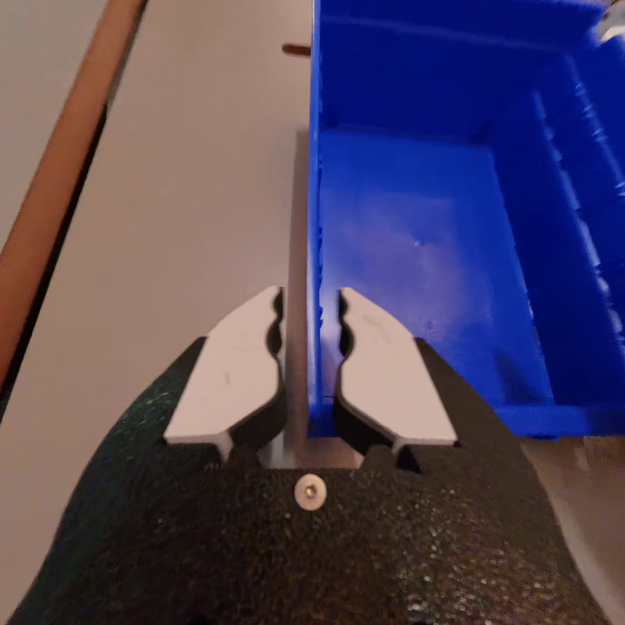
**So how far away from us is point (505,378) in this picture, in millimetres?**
203 millimetres

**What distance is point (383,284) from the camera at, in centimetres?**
21.8 centimetres

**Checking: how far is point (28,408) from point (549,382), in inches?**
14.5 inches

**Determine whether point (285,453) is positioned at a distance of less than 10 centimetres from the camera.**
No

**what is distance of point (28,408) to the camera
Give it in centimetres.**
16.8 centimetres

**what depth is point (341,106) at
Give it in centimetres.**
24.8 centimetres

